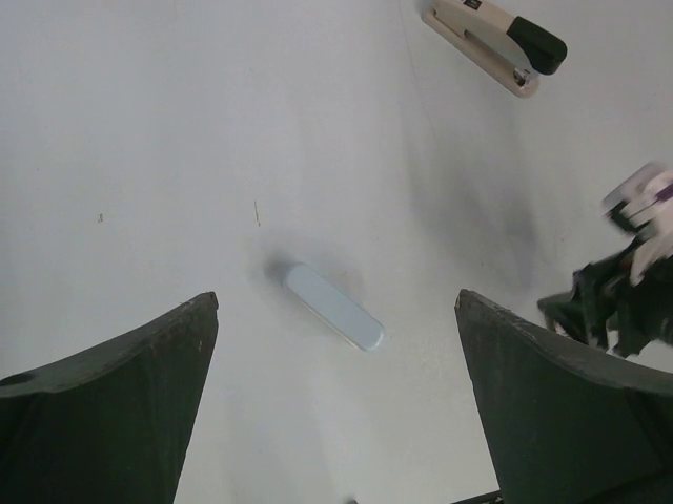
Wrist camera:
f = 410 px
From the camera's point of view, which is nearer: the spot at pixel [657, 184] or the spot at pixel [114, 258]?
the spot at pixel [657, 184]
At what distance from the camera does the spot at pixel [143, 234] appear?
36.5 centimeters
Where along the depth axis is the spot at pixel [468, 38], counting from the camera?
44.9 centimeters
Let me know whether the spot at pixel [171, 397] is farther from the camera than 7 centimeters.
yes
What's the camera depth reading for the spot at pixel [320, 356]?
38.8 centimeters
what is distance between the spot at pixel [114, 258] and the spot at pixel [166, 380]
29.3 centimeters
